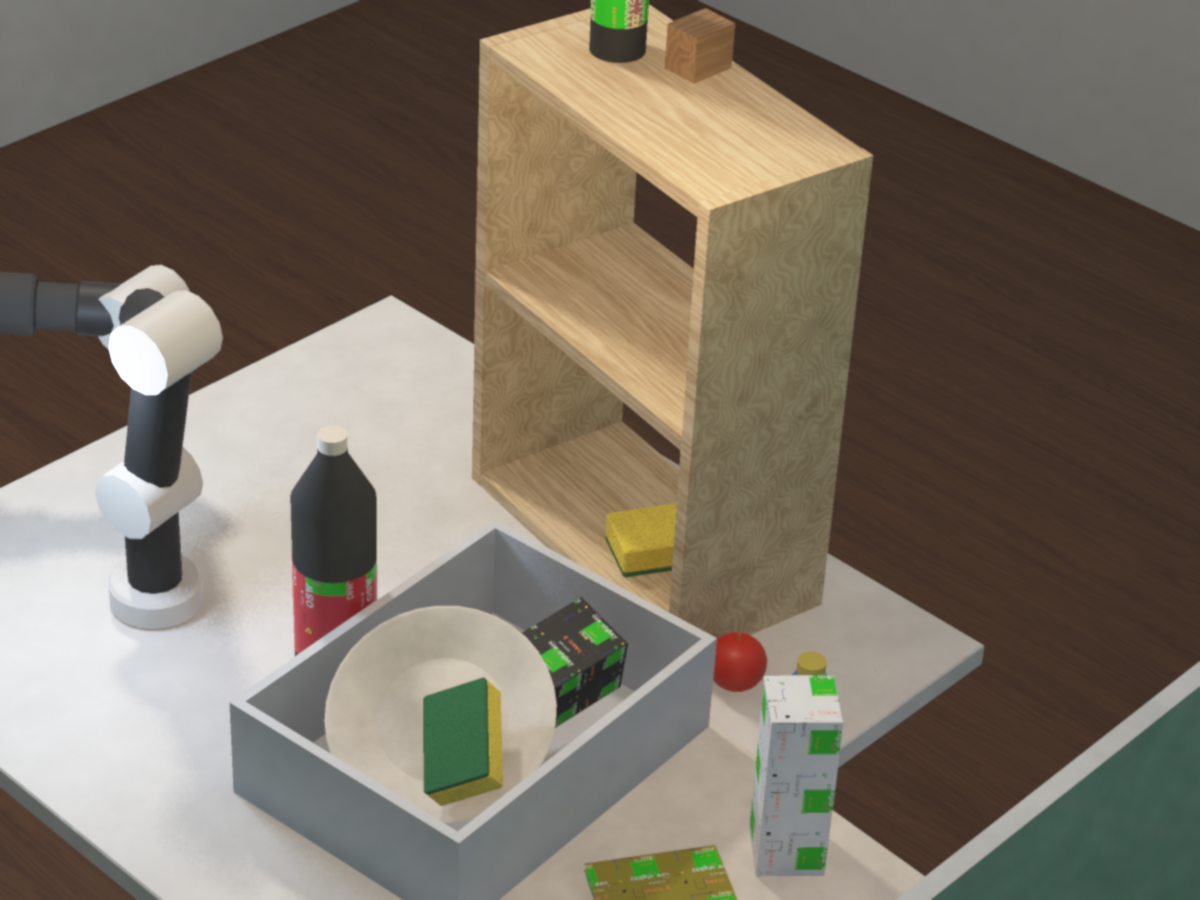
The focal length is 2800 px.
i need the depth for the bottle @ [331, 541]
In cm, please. approx. 283 cm
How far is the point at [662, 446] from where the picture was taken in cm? approx. 456 cm
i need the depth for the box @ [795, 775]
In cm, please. approx. 268 cm
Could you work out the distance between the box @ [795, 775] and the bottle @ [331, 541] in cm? approx. 53 cm
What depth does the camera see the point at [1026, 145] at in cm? approx. 539 cm
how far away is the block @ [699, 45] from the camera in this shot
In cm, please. approx. 286 cm
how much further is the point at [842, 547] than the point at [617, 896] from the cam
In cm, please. approx. 164 cm
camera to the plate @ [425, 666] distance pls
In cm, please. approx. 281 cm
